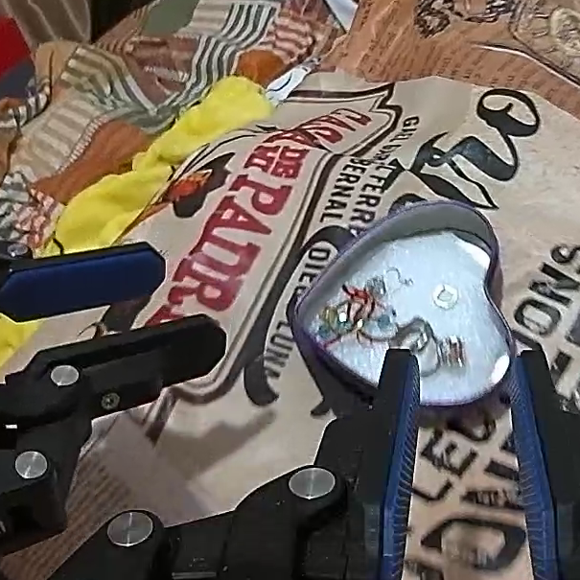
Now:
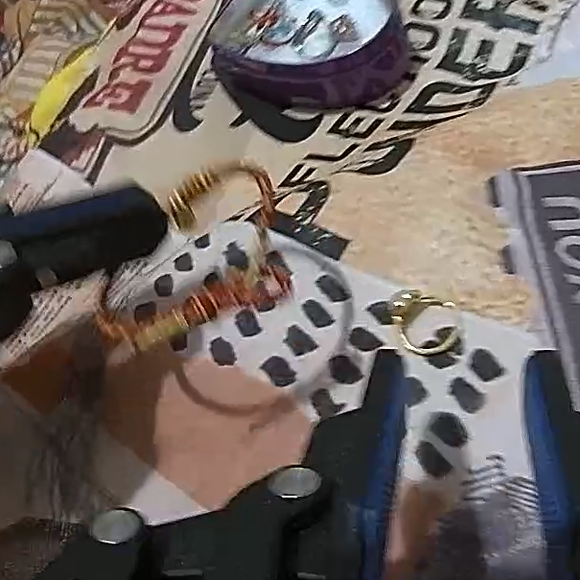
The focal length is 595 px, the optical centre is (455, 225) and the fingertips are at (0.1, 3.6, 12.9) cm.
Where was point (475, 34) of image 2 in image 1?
[577, 363]
